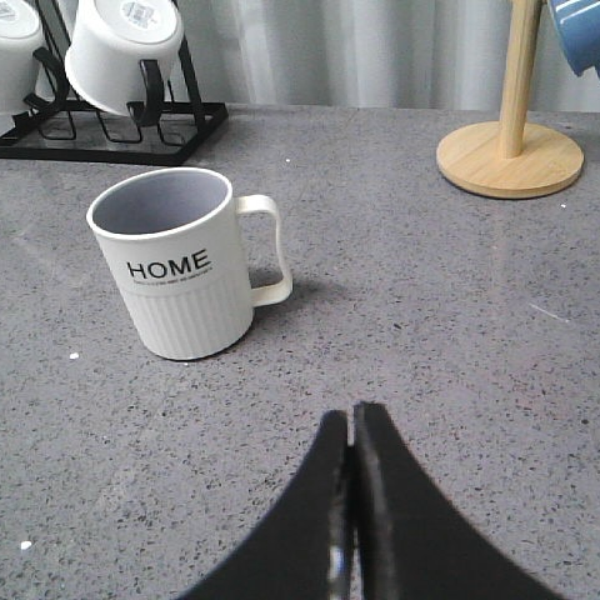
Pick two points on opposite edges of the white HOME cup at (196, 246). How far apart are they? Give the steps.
Real size ~ 11.5 cm
Endpoints: (161, 170), (239, 338)
Size in pixels = sqrt((239 - 161)**2 + (338 - 170)**2) = 185 px
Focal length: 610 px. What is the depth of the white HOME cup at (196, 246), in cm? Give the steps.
Depth = focal length * real size / size in pixels = 610 * 11.5 / 185 = 37.9 cm
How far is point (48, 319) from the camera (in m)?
0.43
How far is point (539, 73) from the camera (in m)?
0.65
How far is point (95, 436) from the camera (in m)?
0.34
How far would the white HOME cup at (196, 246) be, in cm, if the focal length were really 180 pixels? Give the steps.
Depth = focal length * real size / size in pixels = 180 * 11.5 / 185 = 11.2 cm
